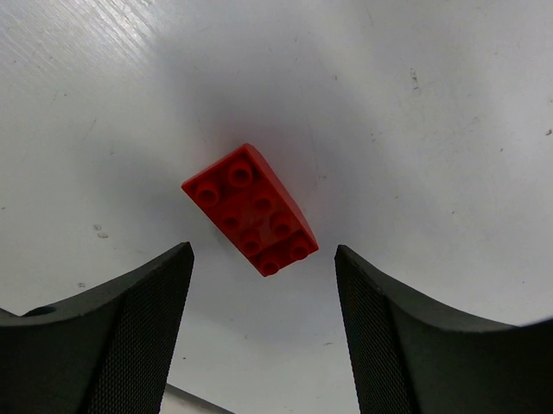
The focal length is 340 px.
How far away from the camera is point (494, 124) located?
0.154m

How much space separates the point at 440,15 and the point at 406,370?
126 mm

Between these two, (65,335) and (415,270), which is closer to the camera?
(65,335)

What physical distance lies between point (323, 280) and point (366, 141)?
86 millimetres

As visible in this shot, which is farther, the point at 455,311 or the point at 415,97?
the point at 415,97

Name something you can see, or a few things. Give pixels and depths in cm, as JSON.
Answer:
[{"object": "red brick", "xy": [251, 210], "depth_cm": 14.3}]

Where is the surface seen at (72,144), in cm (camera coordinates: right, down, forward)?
(-8.4, -2.7, 13.9)

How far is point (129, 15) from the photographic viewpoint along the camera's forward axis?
0.116 m

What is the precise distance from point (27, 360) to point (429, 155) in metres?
0.162

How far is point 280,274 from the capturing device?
191mm

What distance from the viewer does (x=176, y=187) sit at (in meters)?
0.155

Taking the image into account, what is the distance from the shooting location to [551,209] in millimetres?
185

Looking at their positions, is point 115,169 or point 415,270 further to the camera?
point 415,270

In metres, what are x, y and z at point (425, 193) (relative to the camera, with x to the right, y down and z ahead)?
(0.076, -0.008, 0.171)

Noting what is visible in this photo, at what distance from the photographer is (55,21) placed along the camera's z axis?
0.115 metres

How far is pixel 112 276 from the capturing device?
0.180 m

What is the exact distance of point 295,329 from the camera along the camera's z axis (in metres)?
0.219

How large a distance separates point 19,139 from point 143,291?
9.3 centimetres
